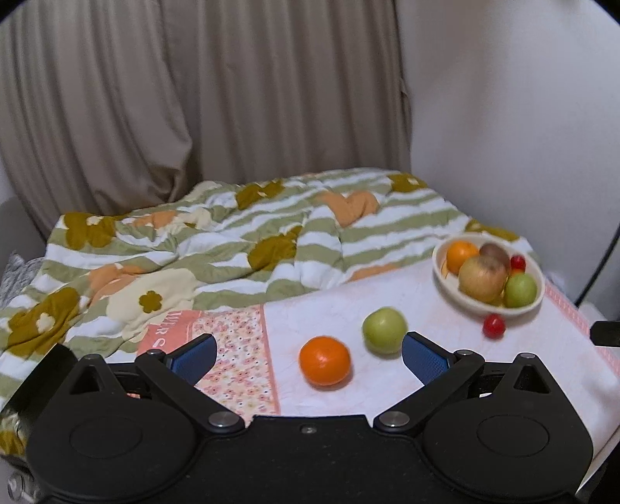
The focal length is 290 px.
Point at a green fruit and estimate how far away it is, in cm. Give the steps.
Pixel: (384, 328)
Edges: (384, 307), (384, 354)
Size in pixels = 354 - 307 = 47 px
Actual size ~ 5.5 cm
Distance = focal length * actual size / size in pixels = 290 * 5.5 / 47 = 33.9 cm
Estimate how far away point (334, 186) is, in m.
1.210
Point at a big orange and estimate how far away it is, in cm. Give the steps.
Pixel: (324, 358)
Edges: (298, 360), (350, 360)
Size in pixels = 350 - 298 = 52 px
Actual size ~ 5.6 cm
Distance = focal length * actual size / size in pixels = 290 * 5.6 / 52 = 31.2 cm
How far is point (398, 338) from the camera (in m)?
0.316
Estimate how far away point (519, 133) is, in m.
0.701
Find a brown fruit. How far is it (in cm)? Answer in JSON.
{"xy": [483, 275], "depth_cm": 33.6}
